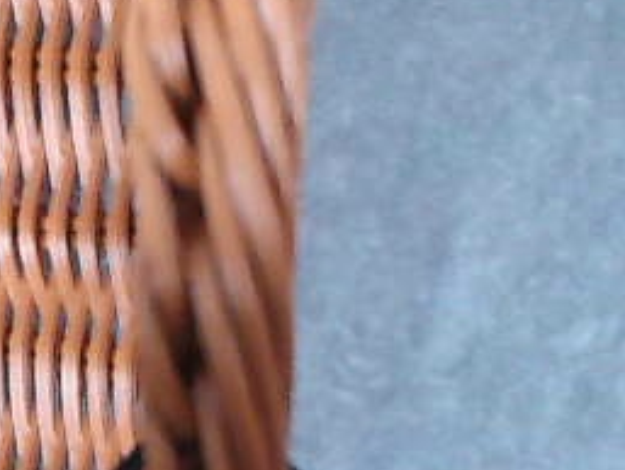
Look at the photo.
So how far away from us is the point at (465, 203) in this picture? (Unit: centimeters)
Answer:
23.5 centimetres
What depth would a depth sensor at the camera report for the point at (514, 295)? (Unit: centimeters)
Answer:
23.7 centimetres
Please tell me the depth of the point at (594, 247) as seen from the camera. (Unit: centimeters)
Answer:
23.4 centimetres
Tell me the distance from the viewpoint to the point at (122, 64). (Unit: centimeters)
Answer:
16.5 centimetres
the point at (23, 349) or the point at (426, 400) nearer to camera
Answer:
the point at (23, 349)
Looking at this photo, what's the depth of the point at (494, 225)? (Unit: centimeters)
Answer:
23.5 centimetres
How long would a straight line from the point at (23, 349) to the point at (122, 64) be? (Unit: centimeters)
Answer:
4.9 centimetres
